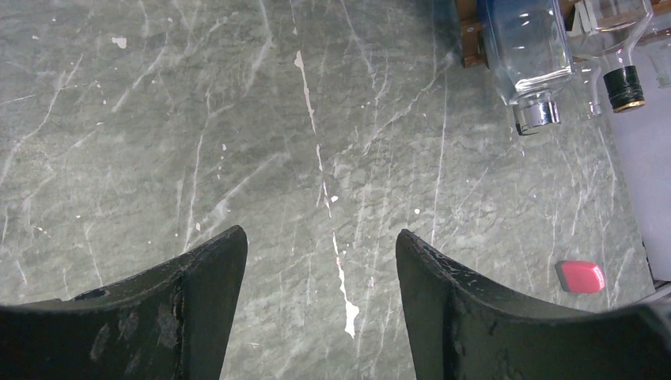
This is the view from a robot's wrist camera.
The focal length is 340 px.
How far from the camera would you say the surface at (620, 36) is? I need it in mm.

383 millimeters

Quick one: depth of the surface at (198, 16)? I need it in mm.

354 millimeters

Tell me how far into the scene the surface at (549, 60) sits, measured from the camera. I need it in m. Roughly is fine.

0.30 meters

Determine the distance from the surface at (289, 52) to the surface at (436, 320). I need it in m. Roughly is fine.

0.37 meters

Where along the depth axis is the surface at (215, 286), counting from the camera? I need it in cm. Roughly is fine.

11 centimeters

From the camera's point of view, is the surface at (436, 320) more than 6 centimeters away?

yep

